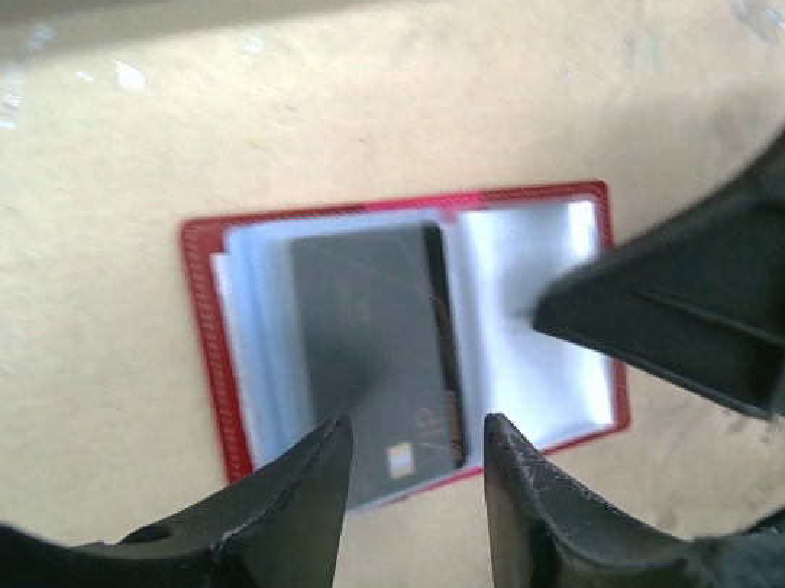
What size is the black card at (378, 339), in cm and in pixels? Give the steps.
Physical span ≈ 8.5 cm
Endpoints: (365, 233), (398, 491)
Apparent span = sqrt((398 - 365)^2 + (491 - 233)^2) = 260 px
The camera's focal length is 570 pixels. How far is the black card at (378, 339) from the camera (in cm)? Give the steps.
Depth = focal length * physical span / apparent span = 570 * 8.5 / 260 = 18.6 cm
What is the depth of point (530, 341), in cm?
21.1
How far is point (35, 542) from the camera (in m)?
0.037
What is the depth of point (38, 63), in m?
0.150
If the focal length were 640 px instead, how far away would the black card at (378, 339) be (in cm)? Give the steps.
Depth = focal length * physical span / apparent span = 640 * 8.5 / 260 = 20.9 cm
